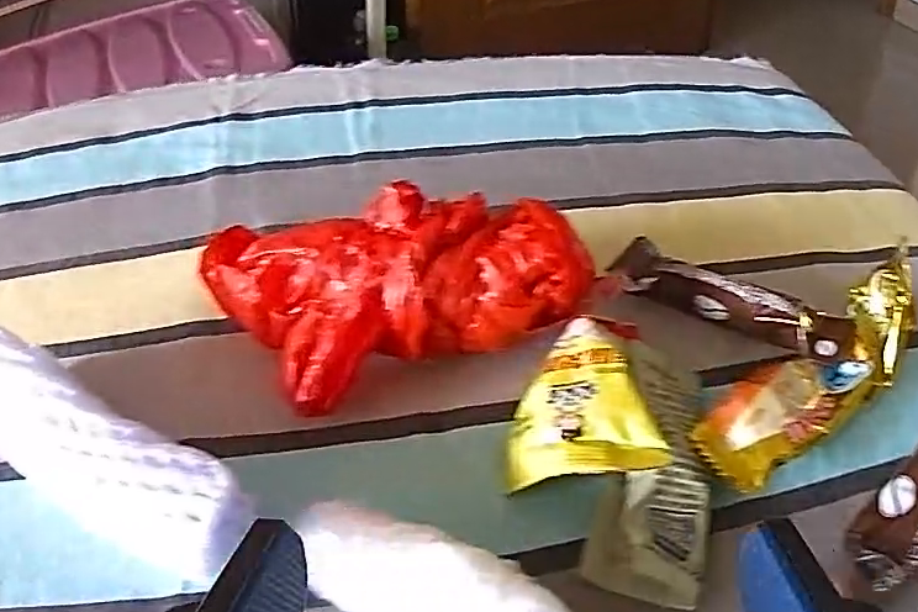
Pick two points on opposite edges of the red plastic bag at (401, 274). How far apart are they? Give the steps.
Physical size: about 10.2 cm
Edges: (247, 330), (560, 217)
Size in the image = sqrt((560 - 247)^2 + (330 - 217)^2) = 333 px
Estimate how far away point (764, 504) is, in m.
0.21
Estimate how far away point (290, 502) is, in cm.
20.0
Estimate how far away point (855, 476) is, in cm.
22.0
